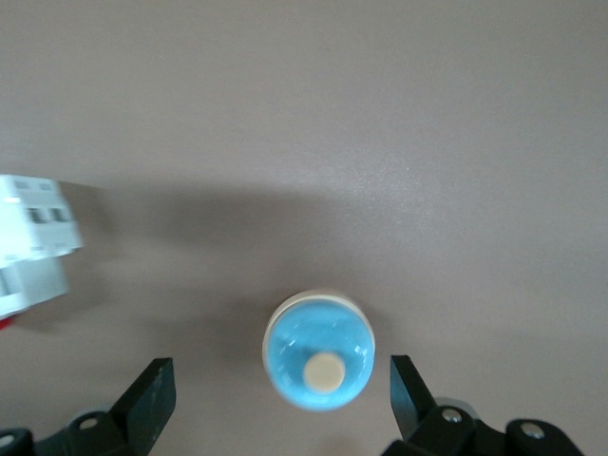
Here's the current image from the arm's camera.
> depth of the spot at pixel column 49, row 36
around 20.6 cm
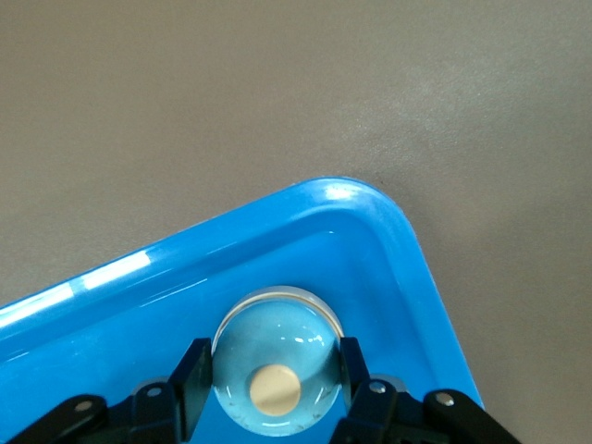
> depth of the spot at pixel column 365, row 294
around 17.7 cm
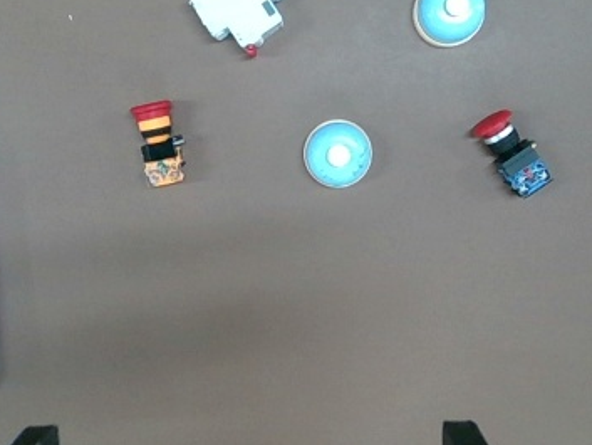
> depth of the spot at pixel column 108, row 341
around 65.6 cm
